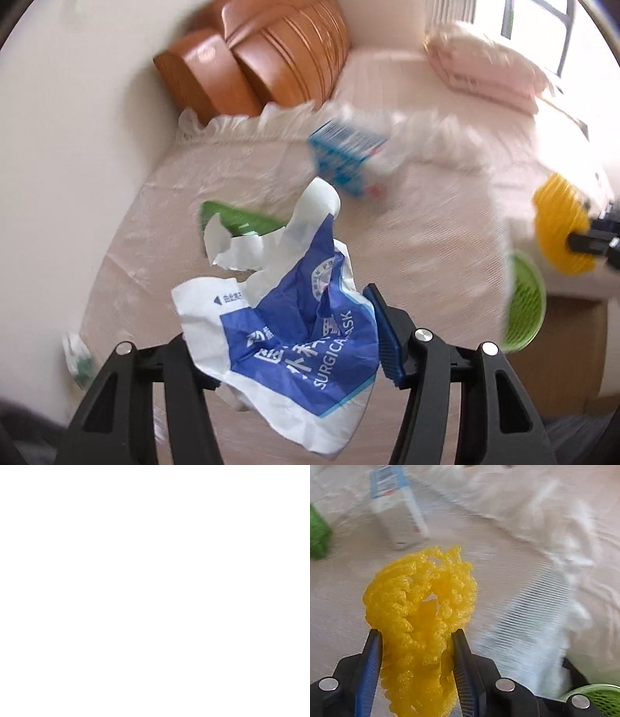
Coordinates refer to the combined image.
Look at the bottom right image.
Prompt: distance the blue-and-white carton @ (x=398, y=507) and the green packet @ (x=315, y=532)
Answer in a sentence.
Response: Measured point to point, the blue-and-white carton @ (x=398, y=507) and the green packet @ (x=315, y=532) are 0.157m apart.

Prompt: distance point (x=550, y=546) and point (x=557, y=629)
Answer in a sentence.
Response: Measured point to point, point (x=550, y=546) and point (x=557, y=629) are 0.096m apart.

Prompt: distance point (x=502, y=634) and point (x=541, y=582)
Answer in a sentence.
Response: Measured point to point, point (x=502, y=634) and point (x=541, y=582) are 0.067m apart.

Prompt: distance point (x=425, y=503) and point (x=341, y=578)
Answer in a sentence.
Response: Measured point to point, point (x=425, y=503) and point (x=341, y=578) are 0.152m apart.

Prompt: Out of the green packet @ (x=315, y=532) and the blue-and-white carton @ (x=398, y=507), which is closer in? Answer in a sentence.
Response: In the comparison between the green packet @ (x=315, y=532) and the blue-and-white carton @ (x=398, y=507), the closer to the camera is the blue-and-white carton.

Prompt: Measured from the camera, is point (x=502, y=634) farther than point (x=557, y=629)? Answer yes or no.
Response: no

